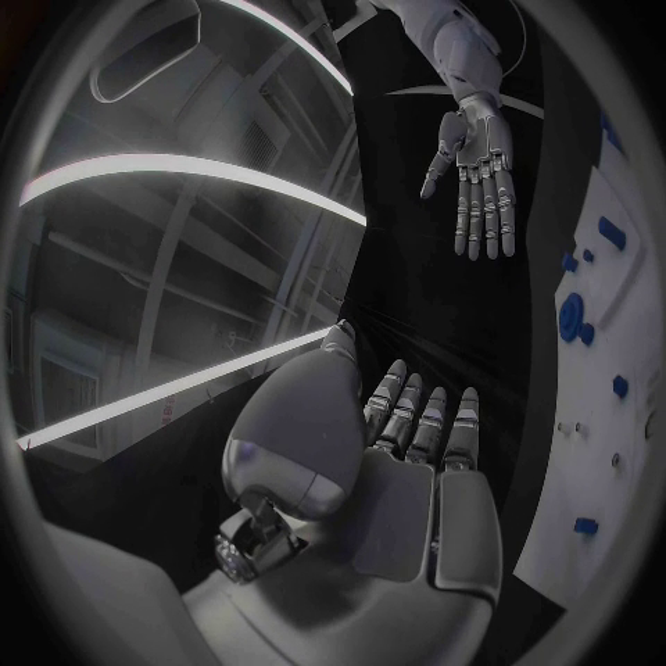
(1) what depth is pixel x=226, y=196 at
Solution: 1.54 m
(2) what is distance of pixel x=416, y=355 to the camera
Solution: 1.01 m
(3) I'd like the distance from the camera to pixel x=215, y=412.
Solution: 0.69 m
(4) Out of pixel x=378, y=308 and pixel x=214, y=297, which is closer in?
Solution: pixel x=378, y=308
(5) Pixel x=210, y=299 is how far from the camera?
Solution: 1.79 m
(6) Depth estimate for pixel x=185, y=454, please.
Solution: 0.51 m
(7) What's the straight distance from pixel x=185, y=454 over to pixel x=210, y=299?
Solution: 1.66 m
